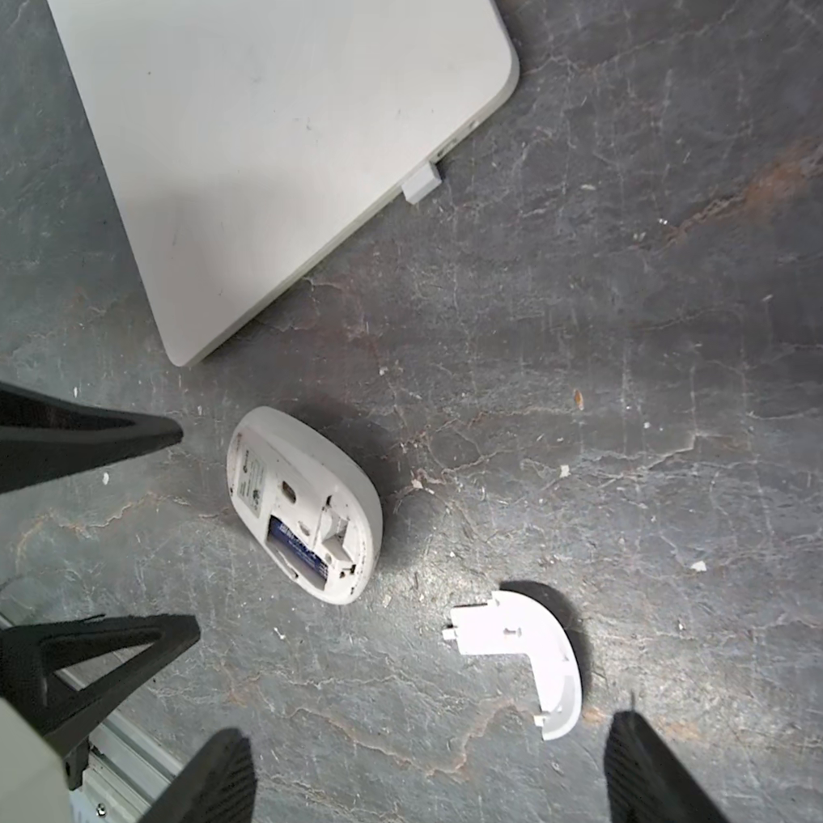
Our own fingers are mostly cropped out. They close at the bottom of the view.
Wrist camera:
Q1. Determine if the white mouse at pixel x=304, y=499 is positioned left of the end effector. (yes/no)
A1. Yes

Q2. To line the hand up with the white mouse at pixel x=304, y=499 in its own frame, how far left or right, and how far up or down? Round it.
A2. Left 5 cm, down 3 cm

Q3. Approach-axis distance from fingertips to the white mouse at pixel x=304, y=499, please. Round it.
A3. ~14 cm

